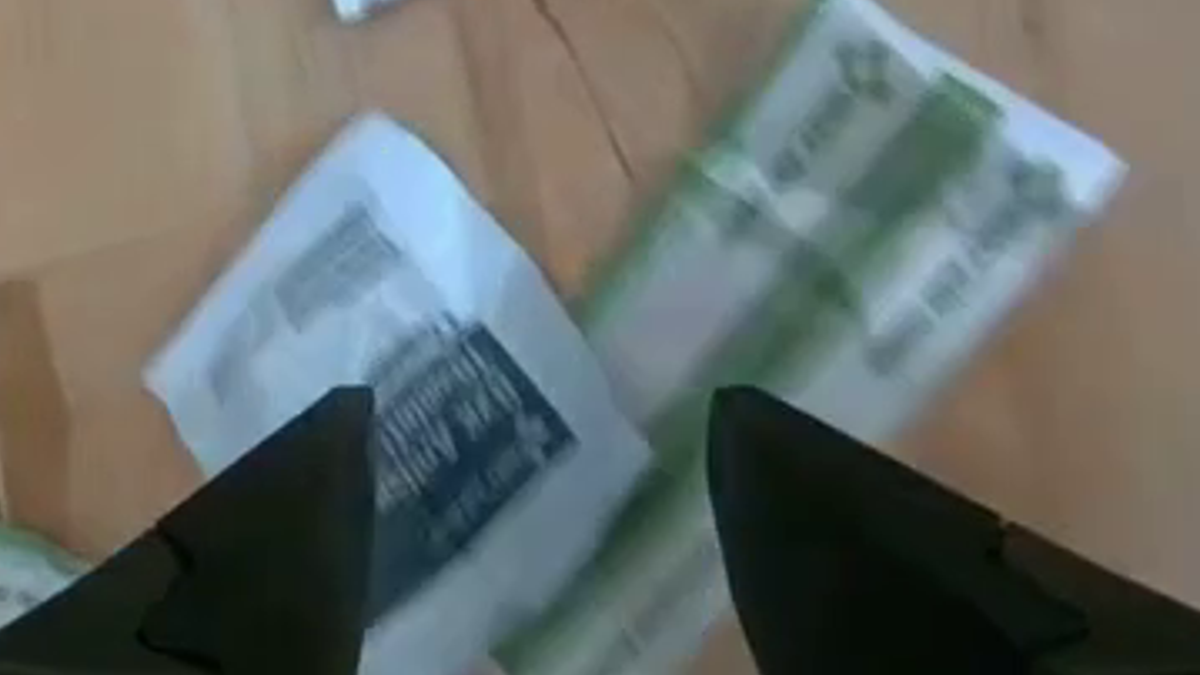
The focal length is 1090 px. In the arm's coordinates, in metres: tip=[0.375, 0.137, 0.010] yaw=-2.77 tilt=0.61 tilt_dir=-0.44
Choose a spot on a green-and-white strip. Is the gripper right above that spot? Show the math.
Green-and-white strip: pixel (803, 322)
Going straight down, the gripper lands at: (592, 418)
Error right in the image ~ 0.022 m
Error up in the image ~ 0.011 m
Image right, in the arm's axes = (cos(yaw), sin(yaw)) = (cos(-2.77), sin(-2.77)) = (-0.932, -0.363)
Image up, in the arm's axes = (-sin(yaw), cos(yaw)) = (0.363, -0.932)
Move = error right * image right + error up * image up = 0.022 * (-0.932, -0.363) + 0.011 * (0.363, -0.932) = (-0.017, -0.018) m
New position = tip + move = (0.375, 0.137) + (-0.017, -0.018) = (0.358, 0.119) m
Distance to move = sqrt((-0.017)**2 + (-0.018)**2) = 0.025 m
Lined up (within 0.02 m)? 0.025 >= 0.02, so no
